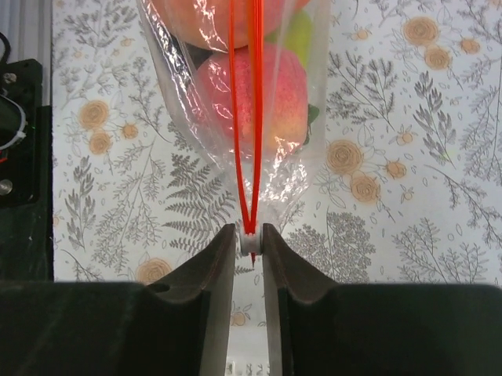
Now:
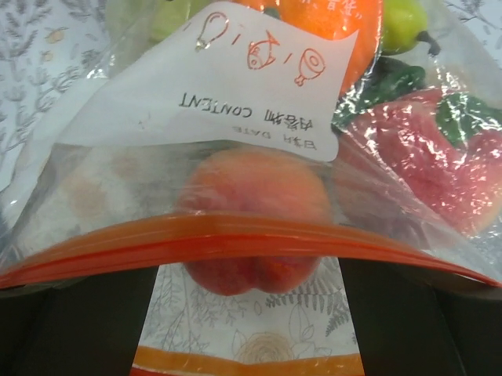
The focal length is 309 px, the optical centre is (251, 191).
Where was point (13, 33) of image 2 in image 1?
[105, 33]
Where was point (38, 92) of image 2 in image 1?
[102, 72]
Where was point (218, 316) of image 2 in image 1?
[140, 239]
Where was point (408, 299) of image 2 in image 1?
on the gripper
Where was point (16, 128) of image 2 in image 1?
[82, 88]
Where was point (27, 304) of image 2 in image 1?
on the gripper
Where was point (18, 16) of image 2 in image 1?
[112, 24]
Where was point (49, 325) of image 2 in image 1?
on the gripper
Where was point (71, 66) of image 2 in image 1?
[126, 63]
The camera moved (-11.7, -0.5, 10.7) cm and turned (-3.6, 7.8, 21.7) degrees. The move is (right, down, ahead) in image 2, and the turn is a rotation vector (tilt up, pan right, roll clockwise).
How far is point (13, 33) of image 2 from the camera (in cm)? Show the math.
Same point in image 1: (105, 33)
Lens distortion: small
Without the rotation = (105, 33) rotated by (3.6, -7.8, -21.7) degrees = (-15, 75)
Shift in y = 75 - 33 = 42 px
Pixels from centre = 75 - 191 = -116 px
Depth = (focal length · move down - pixels from centre · move ahead) / shift = (309 · (-0.5) - (-116) · 10.7) / 42 = (-154.5 - (-1241.2)) / 42 = 1086.7 / 42 = 25.9 cm
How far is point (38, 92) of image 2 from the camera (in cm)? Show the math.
Same point in image 1: (102, 72)
Lens distortion: small
Without the rotation = (102, 72) rotated by (3.6, -7.8, -21.7) degrees = (0, 118)
Shift in x = 0 - 38 = -38 px
Pixels from centre = 0 - 251 = -251 px
Depth = (focal length · move right - pixels from centre · move ahead) / shift = (309 · (-11.7) - (-251) · 10.7) / (-38) = (-3615.3 - (-2685.7)) / (-38) = -929.6 / (-38) = 24.5 cm
